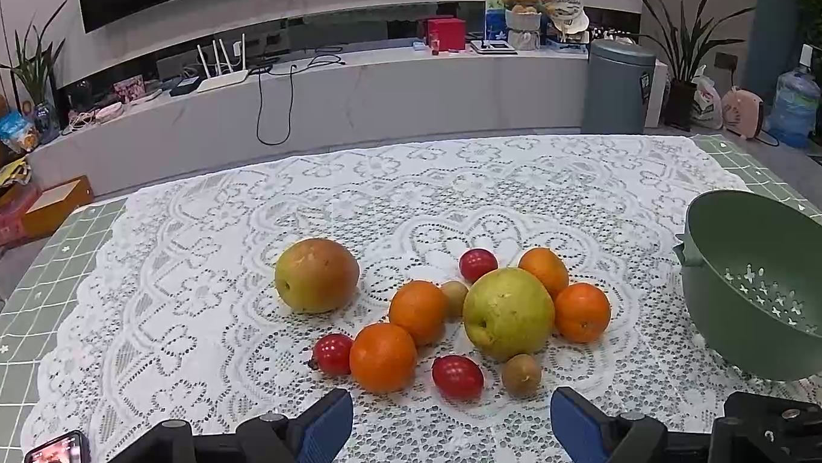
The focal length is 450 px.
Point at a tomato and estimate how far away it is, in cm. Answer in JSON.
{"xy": [460, 380], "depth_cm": 28.3}
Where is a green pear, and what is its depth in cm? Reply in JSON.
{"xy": [507, 309], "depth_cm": 28.7}
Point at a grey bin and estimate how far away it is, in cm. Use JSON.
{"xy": [621, 70], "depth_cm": 134.7}
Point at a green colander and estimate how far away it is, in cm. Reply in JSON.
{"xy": [774, 293], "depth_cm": 36.6}
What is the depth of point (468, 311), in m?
0.298
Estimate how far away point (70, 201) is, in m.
1.260
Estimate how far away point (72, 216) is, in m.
0.517
